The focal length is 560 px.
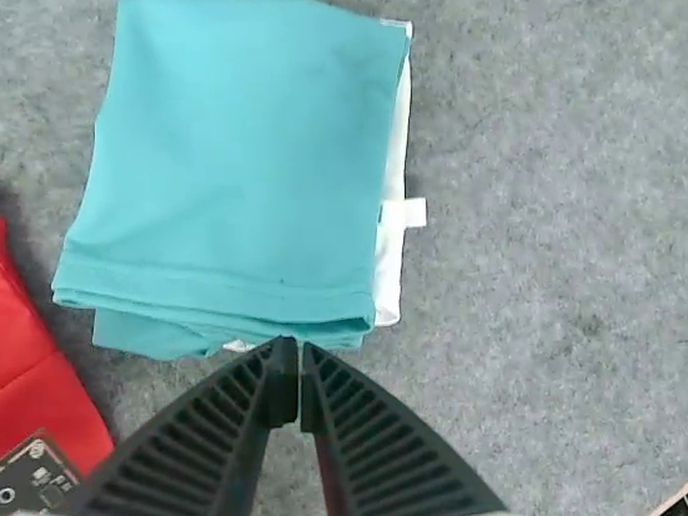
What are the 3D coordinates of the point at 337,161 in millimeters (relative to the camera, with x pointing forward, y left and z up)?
(266, 3, 46)

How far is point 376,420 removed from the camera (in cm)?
10.3

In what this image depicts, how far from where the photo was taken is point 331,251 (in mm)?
260

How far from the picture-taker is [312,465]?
0.290 m

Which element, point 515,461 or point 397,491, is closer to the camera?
point 397,491

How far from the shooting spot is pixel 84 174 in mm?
291

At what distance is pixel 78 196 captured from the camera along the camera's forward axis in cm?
28.9

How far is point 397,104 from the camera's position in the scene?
0.914 ft

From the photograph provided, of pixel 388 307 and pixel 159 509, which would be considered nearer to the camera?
pixel 159 509

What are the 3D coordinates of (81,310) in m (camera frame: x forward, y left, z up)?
(0.285, 0.133, -0.027)

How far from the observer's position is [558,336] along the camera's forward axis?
1.023 ft

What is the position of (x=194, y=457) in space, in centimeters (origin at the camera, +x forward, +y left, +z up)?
(9.1, 2.4, -3.2)

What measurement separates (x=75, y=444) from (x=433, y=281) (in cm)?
19.6

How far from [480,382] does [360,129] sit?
5.88 inches

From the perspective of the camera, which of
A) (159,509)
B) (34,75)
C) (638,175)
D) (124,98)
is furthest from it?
(638,175)

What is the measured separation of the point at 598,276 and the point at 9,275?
0.302m

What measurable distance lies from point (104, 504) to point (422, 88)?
0.281 m

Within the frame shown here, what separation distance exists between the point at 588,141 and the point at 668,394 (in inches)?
5.82

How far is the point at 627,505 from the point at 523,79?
0.242 meters

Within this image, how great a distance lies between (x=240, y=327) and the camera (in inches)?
9.66

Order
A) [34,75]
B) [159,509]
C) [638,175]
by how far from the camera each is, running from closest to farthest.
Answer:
[159,509] → [34,75] → [638,175]

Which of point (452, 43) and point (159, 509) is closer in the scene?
point (159, 509)

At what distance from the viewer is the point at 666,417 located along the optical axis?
314 millimetres
